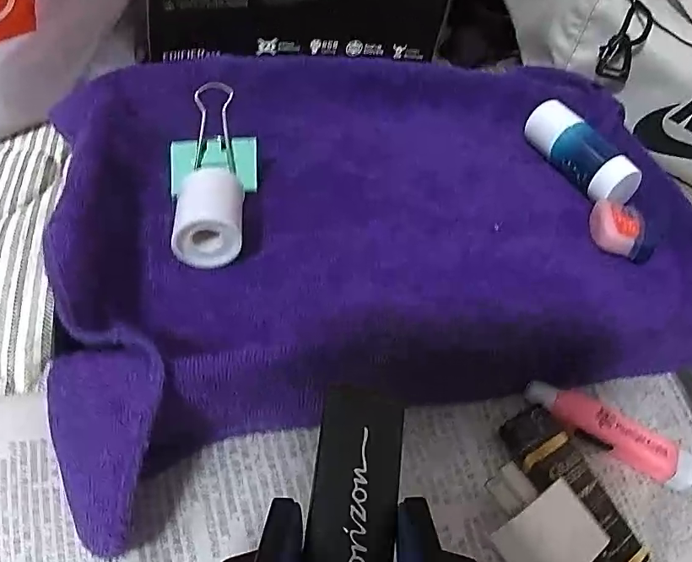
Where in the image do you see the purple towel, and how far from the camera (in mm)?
(398, 268), 228 mm

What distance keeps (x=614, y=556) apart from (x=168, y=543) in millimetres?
154

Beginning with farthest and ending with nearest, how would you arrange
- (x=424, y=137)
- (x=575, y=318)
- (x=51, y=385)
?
(x=424, y=137)
(x=575, y=318)
(x=51, y=385)

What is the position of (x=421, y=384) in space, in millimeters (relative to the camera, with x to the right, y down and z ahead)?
(26, 36, 176)

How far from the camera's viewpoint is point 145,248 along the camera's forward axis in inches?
8.47

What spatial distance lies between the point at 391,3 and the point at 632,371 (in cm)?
28.8

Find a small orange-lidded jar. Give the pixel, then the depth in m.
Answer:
(624,229), 0.255 m

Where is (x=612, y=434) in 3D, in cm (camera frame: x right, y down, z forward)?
(10.7, 5.7, 18.0)

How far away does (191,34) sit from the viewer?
0.316m

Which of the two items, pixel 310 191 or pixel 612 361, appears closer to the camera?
pixel 612 361

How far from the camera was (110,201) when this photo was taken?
0.680ft

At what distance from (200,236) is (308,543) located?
0.135 meters

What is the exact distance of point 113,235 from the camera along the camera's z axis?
0.654 feet

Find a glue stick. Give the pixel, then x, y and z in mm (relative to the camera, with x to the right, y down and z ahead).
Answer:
(581,150), at (142, -85, 289)

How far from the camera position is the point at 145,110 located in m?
0.261

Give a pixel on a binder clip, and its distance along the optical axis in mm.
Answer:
[214,150], 239 mm

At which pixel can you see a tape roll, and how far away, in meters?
(208, 216), 0.196 meters

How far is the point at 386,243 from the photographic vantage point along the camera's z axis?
0.780ft

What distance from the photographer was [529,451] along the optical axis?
0.171 metres

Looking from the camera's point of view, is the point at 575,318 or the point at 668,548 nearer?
the point at 668,548

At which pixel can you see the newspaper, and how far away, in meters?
(18, 522), 0.133 meters

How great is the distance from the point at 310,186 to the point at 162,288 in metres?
0.092

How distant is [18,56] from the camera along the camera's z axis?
0.224 m
